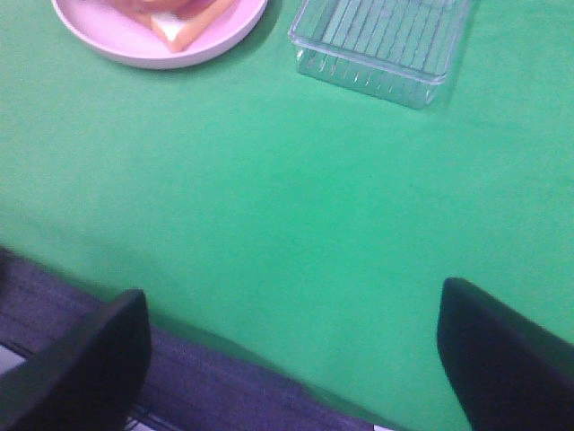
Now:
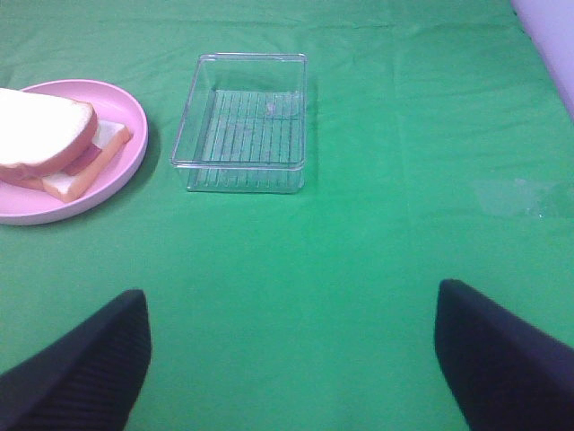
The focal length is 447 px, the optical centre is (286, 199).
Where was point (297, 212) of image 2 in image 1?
[413, 132]
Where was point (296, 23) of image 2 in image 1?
out of view
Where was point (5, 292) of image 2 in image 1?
[100, 131]
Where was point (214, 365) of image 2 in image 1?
[280, 271]
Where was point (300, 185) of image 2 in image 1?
[428, 101]
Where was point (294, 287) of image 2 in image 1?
[384, 218]
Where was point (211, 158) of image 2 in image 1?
[333, 39]
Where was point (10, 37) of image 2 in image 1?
out of view
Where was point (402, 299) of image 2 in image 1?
[500, 269]
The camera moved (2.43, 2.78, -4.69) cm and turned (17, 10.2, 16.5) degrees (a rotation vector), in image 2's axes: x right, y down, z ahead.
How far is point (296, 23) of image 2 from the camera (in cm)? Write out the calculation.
Same point in image 1: out of view, so can't triangulate
Depth ≈ 68.2 cm
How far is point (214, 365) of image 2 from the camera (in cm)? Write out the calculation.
Same point in image 1: (280, 271)
Lens distortion: small
Without the rotation = (280, 271) rotated by (-17, -10.2, -16.5) degrees = (239, 430)
Disparity in y = 430 - 365 = 65 px
Pixels from centre = 430 - 199 = 231 px
Depth = (focal length × move down - pixels from centre × move ahead) / disparity = (447 × 2.78 - 231 × (-4.69)) / 65 = (1242.66 - (-1083.39)) / 65 = 2326.05 / 65 = 35.8 cm
